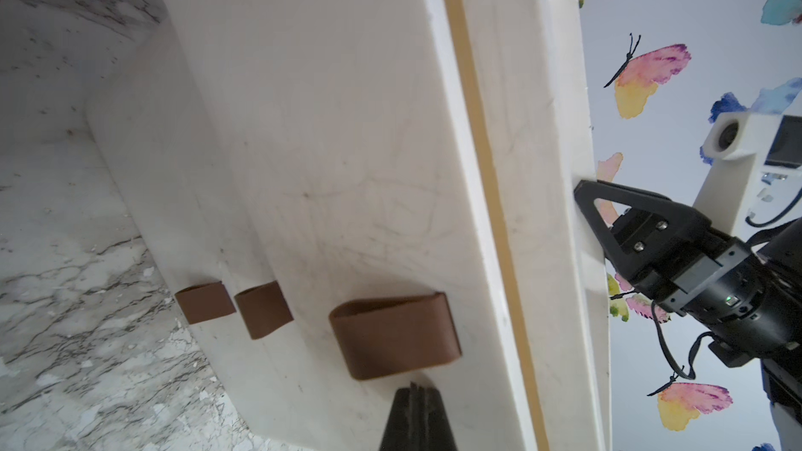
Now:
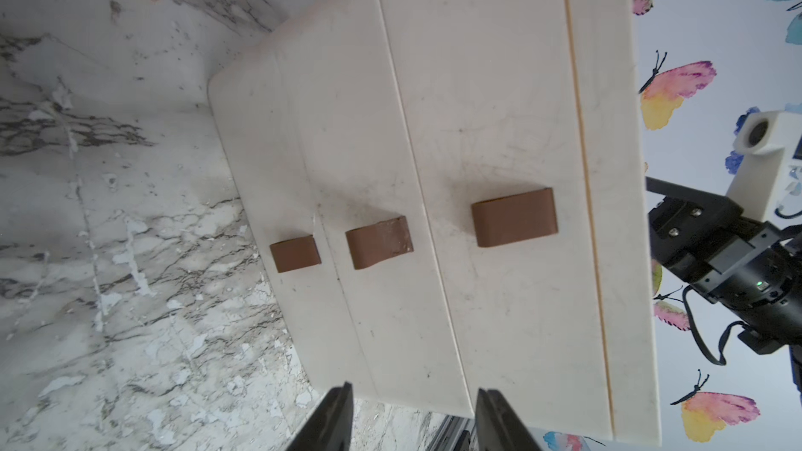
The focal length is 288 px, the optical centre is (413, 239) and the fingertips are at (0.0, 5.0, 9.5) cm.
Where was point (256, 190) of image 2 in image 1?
[158, 228]
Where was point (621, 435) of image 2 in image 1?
out of view
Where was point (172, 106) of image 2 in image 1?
[32, 137]
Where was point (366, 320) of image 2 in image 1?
[292, 374]
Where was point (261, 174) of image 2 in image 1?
[159, 210]
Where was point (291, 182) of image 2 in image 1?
[190, 223]
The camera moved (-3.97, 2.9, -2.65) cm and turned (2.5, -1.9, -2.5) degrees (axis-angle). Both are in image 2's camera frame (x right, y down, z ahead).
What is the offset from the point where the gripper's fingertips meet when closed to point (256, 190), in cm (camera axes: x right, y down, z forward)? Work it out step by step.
Match in image 1: (158, 228)
Lens distortion: small
With the camera's turn undone = (158, 228) rotated by (-2.5, 1.9, 2.5) degrees = (175, 230)
Parallax in x = 175 - 256 = -81 px
Pixels from centre = 175 - 413 = -238 px
Depth = (focal length * move right - pixels from centre * move ahead) / parallax = (288 * (-3.97) - (-238) * (-2.65)) / (-81) = (-1143.36 - 630.7) / (-81) = -1774.06 / (-81) = 21.9 cm
Right of the camera ≈ -11.9 cm
Down from the camera ≈ -3.5 cm
From the fingertips = (right, down, depth) - fingertips = (-11.9, -3.5, 21.9) - (0.0, 5.0, 9.5) = (-11.9, -8.5, 12.4) cm
If I closed now, would that point be between the fingertips? no
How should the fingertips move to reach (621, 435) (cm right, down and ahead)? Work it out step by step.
Match in image 1: out of view, so can't triangulate
Depth by eye ≈ 14.9 cm
Right of the camera ≈ 10.8 cm
Down from the camera ≈ 9.5 cm
From the fingertips = (right, down, depth) - fingertips = (10.8, 9.5, 14.9) - (0.0, 5.0, 9.5) = (10.8, 4.5, 5.4) cm
If I closed now, would that point be between the fingertips? no
